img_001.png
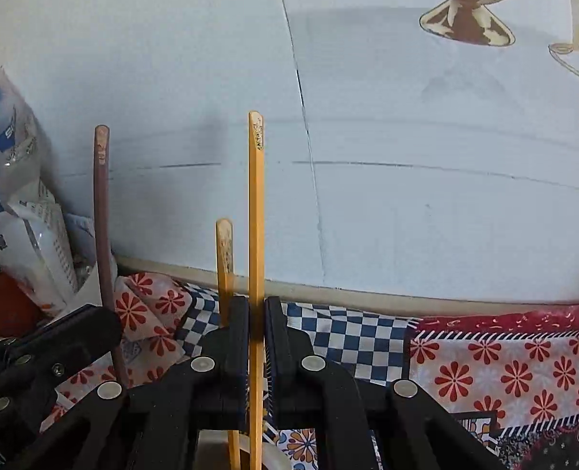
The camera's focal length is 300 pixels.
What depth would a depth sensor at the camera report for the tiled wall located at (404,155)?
0.169 metres

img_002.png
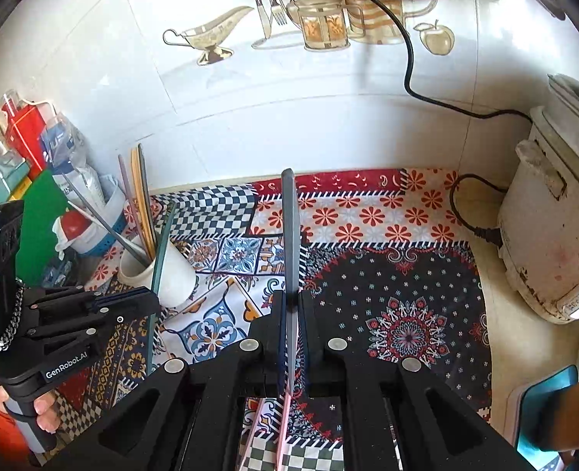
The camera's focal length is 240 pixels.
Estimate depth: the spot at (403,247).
0.310 metres

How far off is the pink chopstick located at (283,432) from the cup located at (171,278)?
0.240 metres

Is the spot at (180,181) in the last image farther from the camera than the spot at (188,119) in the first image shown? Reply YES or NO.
YES

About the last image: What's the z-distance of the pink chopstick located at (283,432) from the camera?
0.192 metres

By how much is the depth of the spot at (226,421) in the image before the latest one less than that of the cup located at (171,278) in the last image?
0.227 metres

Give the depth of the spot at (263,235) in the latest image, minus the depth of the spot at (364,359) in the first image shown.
0.122 metres

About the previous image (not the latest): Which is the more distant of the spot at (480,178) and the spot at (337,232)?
the spot at (337,232)

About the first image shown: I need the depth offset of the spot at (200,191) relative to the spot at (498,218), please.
0.061 metres

